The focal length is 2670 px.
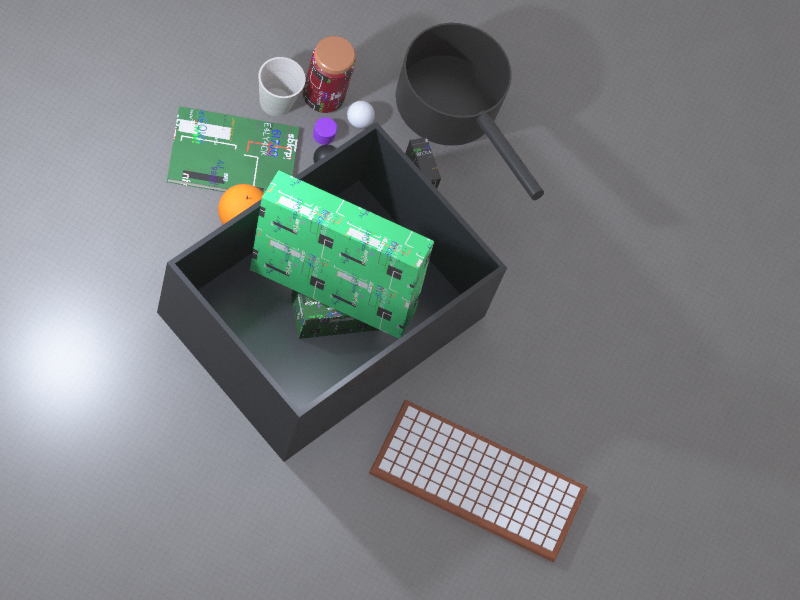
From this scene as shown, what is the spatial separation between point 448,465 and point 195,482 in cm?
37.4

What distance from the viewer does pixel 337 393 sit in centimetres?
381.0

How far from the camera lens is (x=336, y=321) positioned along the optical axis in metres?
3.968

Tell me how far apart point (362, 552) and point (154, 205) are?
630mm

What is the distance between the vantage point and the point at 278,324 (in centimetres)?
400.6

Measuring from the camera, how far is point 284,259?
3905 mm

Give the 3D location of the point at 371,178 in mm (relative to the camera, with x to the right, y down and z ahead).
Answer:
(-44, -186, 4096)

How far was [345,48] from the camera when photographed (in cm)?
408.0

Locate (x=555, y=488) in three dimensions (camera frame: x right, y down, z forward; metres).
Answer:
(0.230, 0.279, 3.954)

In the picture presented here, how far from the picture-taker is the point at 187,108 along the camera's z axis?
4128 mm

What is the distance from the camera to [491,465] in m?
3.950

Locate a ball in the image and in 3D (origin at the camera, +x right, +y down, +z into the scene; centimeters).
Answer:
[360,114], at (-6.1, -28.8, 414.3)

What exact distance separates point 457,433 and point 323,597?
0.327 metres

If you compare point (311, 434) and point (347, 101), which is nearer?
point (311, 434)

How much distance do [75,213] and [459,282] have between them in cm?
59.0

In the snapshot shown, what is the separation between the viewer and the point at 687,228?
4.200 meters

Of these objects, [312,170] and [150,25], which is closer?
[312,170]

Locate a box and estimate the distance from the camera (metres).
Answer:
(340,254), 3.835 metres
